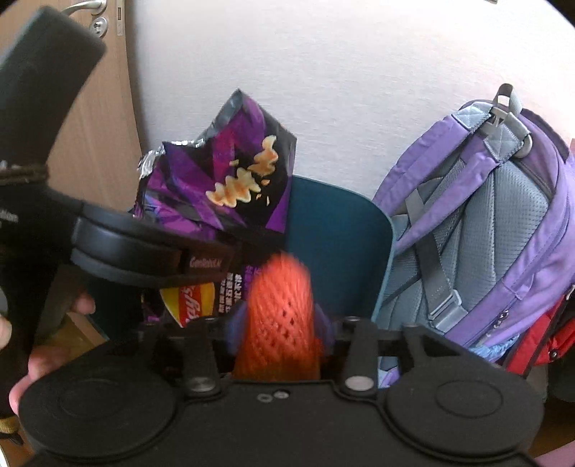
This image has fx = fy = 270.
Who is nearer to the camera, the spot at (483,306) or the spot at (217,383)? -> The spot at (217,383).
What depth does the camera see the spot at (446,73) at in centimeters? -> 31.4 centimeters.
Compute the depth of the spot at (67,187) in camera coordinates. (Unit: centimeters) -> 59.0 centimeters.
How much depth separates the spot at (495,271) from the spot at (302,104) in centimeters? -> 26.1 centimeters.
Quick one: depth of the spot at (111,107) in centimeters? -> 44.7 centimeters.
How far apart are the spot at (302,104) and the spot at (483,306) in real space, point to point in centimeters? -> 43.0 centimeters.
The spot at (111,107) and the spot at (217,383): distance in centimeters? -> 63.4 centimeters.
